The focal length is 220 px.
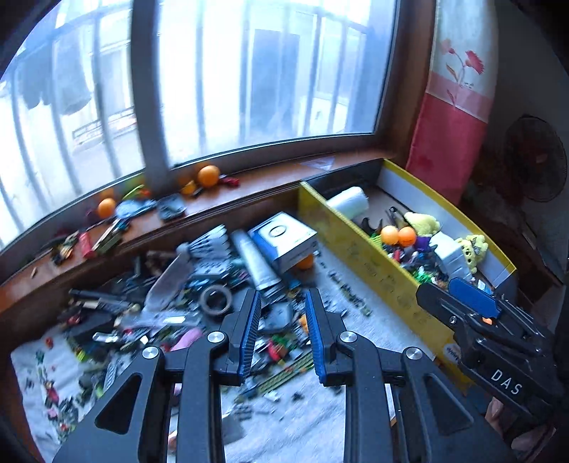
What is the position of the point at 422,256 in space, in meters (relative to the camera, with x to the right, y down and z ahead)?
(0.270, 0.034, 0.369)

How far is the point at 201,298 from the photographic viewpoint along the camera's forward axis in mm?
290

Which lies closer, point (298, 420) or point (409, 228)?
point (298, 420)

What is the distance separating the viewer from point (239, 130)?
419 mm

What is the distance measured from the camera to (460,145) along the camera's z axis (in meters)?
0.42

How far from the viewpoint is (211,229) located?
36.3 cm

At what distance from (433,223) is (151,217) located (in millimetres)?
601

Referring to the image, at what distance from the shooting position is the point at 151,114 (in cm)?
26.4

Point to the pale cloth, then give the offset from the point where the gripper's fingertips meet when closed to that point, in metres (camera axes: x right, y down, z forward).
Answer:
[320, 424], offset (0.045, 0.201, 0.074)

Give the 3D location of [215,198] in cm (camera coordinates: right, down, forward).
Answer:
(-12.4, -7.4, 37.2)

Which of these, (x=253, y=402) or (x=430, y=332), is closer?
(x=253, y=402)

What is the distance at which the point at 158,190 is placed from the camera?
35.2 centimetres

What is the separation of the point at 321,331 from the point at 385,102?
2.420 feet

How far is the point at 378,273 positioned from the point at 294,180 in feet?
0.81

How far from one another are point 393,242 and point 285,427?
1.194 ft

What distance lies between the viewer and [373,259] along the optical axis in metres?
0.32

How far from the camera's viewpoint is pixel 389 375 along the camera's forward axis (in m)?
0.06
